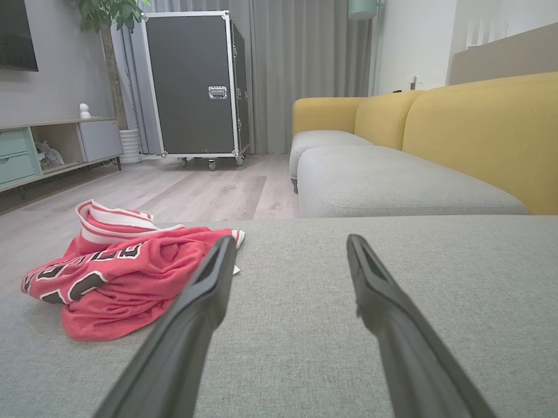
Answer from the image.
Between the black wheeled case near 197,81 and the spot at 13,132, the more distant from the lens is the black wheeled case near 197,81.
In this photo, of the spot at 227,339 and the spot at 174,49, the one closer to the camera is the spot at 227,339.
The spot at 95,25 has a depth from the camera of 2.90 m.
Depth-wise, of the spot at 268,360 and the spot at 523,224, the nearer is the spot at 268,360.
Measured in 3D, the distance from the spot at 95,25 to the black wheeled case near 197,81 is 1.38 m.
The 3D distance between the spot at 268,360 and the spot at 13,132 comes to 2.30 m.
